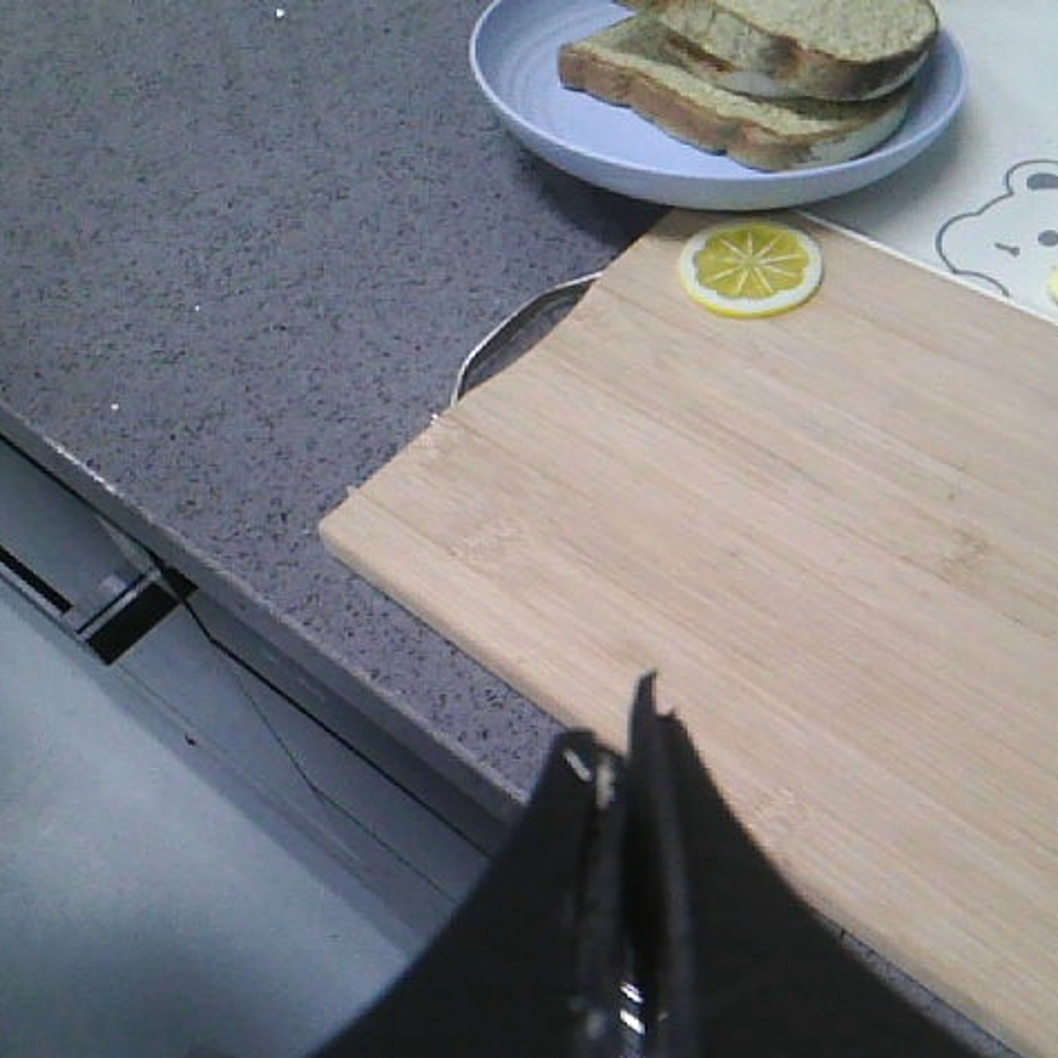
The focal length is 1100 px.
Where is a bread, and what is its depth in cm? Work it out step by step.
Location: (626, 65)
Edge pixels: (562, 52), (877, 142)
Span in pixels = √((877 − 562)² + (142 − 52)²) = 328 px
Actual span ≈ 15.1 cm
Distance from the camera = focal length × actual span / span in pixels = 1100 × 15.1 / 328 = 50.6 cm
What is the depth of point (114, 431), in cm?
43.4
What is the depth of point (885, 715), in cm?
33.2
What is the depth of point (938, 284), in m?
0.440
